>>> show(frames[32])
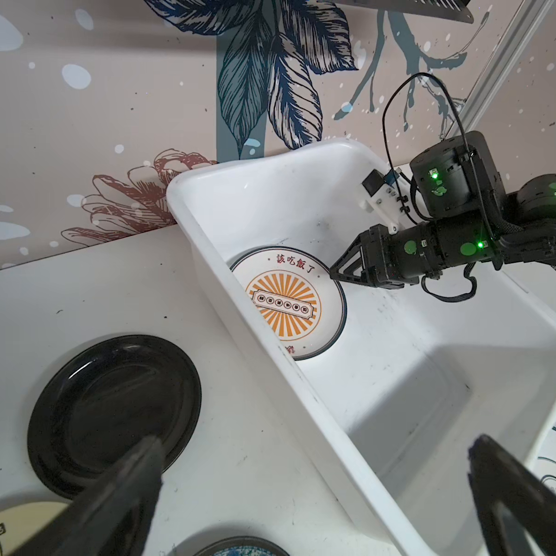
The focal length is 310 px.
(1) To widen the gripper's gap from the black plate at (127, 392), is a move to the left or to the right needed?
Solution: Right.
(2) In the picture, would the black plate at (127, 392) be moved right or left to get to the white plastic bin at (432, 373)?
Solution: Right.
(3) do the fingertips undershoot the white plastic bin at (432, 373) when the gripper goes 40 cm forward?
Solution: No.
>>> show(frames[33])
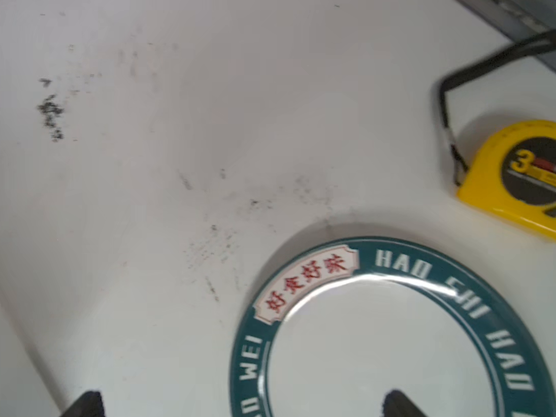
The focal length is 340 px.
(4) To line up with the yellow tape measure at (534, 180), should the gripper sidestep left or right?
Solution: Right.
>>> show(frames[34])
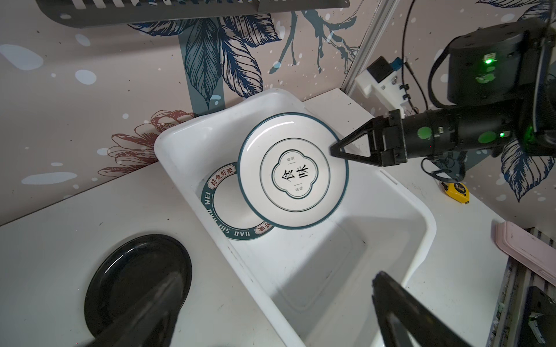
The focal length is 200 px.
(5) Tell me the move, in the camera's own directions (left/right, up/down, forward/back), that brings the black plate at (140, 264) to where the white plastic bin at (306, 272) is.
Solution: 29.8 cm to the right, 3.7 cm down, 4.8 cm forward.
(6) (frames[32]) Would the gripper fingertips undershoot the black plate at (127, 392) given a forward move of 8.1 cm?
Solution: Yes.
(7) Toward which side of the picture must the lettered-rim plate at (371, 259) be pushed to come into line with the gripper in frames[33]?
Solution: Left.
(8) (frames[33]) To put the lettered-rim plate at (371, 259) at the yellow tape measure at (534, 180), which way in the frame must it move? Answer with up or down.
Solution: Up.
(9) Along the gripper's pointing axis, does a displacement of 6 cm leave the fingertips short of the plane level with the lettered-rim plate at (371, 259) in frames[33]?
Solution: Yes.
